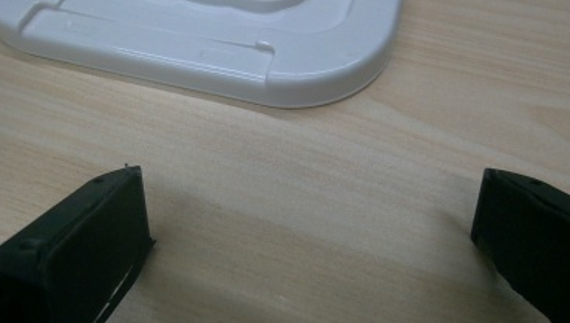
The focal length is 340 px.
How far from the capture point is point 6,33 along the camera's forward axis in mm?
122

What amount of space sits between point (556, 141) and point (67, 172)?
6.34 inches

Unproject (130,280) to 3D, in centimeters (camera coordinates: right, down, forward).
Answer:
(-4.1, 3.2, 8.9)

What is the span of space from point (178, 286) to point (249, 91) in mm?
64

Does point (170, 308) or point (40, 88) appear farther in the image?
point (40, 88)

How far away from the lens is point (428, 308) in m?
0.09

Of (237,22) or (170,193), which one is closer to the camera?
(170,193)

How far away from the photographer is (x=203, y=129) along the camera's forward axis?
0.11m

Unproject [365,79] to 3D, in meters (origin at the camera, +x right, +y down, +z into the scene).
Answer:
(0.028, -0.029, 0.117)

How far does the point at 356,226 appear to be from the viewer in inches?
3.90

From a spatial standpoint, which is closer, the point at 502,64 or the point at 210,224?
the point at 210,224

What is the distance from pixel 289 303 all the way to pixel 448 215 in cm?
5.3

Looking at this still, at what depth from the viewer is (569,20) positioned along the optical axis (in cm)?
13.7

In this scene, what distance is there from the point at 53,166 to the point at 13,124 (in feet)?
0.08

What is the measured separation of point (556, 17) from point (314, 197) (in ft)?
0.42

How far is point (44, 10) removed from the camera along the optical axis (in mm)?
123

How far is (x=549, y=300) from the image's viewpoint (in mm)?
68

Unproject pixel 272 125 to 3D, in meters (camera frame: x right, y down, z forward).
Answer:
(-0.004, -0.012, 0.114)

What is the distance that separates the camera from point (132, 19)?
12.3 cm

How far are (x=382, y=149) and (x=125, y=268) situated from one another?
8.1 centimetres

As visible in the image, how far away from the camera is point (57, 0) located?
12.4cm
